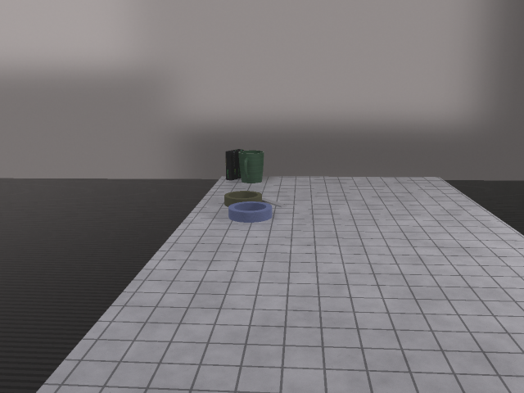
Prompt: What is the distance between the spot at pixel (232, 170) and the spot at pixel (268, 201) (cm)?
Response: ~32.0 centimetres

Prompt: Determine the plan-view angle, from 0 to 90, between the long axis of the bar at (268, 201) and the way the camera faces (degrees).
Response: ~35 degrees

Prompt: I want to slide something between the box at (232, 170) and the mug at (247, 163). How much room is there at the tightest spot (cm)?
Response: ~2.1 centimetres

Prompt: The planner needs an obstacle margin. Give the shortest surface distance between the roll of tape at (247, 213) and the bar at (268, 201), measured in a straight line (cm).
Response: ~6.0 centimetres

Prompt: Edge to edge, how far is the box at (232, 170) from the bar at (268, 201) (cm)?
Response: ~27.8 centimetres

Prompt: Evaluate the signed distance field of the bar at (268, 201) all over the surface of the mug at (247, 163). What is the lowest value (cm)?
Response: ~19.2 centimetres

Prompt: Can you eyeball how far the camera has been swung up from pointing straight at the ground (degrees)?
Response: ~77 degrees

